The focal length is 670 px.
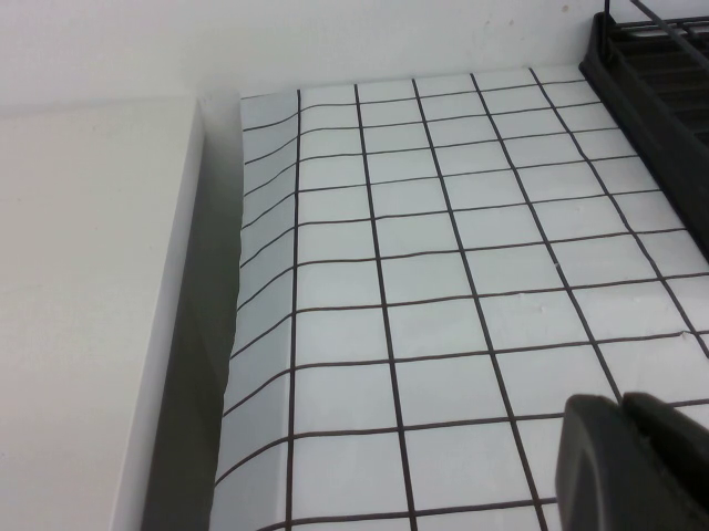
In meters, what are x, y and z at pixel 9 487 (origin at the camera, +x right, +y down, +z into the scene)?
(-0.183, 0.113, 0.356)

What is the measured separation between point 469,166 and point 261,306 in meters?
0.223

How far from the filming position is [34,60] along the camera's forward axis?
638mm

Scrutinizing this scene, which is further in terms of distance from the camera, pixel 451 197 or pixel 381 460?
pixel 451 197

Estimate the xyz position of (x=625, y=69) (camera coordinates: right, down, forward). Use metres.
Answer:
(0.236, -0.180, 0.601)

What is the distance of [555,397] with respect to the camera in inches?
15.02

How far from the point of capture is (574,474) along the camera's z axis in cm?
10.6

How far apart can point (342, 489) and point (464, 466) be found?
0.064 meters

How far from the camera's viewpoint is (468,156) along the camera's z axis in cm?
58.2

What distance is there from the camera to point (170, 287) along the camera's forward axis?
487 millimetres

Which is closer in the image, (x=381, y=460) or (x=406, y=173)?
(x=381, y=460)

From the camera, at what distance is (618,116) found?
60.5 cm

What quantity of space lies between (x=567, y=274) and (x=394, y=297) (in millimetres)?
118

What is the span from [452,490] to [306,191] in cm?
29.1

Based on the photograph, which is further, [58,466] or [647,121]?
[647,121]

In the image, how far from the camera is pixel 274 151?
618 mm

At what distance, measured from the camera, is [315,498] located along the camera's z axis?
13.60 inches
